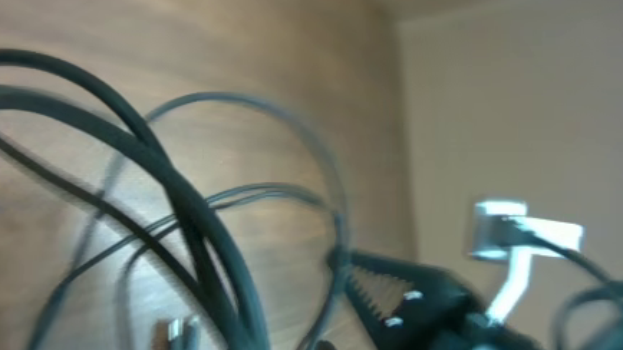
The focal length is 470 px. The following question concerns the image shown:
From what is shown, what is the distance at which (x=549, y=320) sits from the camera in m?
0.824

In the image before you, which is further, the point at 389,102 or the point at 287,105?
the point at 389,102

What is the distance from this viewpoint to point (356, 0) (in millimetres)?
780

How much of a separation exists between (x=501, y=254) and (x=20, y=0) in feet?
1.062

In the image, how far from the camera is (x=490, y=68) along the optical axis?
0.885 meters

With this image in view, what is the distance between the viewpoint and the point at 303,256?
1.757 feet

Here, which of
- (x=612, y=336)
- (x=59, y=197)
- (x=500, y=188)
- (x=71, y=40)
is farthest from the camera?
(x=500, y=188)

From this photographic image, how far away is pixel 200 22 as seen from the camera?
16.51 inches

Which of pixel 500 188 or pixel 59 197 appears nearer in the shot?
pixel 59 197

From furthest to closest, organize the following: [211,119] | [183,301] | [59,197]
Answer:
[211,119]
[183,301]
[59,197]

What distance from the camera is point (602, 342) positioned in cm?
25.6

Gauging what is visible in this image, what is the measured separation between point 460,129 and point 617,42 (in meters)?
0.281

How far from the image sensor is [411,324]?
11.16 inches

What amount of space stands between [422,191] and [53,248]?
0.773 meters

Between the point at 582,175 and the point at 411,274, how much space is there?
25.87 inches

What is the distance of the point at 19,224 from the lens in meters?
0.254

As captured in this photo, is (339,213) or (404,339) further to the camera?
(339,213)

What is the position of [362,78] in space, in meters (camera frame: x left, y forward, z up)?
(-0.081, 0.764, 0.155)

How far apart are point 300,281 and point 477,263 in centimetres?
49.4

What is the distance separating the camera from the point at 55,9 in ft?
0.954

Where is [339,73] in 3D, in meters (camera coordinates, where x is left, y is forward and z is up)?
(-0.039, 0.687, 0.146)

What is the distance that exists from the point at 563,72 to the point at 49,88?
81.7 centimetres

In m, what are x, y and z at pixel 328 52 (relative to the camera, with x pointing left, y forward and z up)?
(-0.022, 0.660, 0.170)
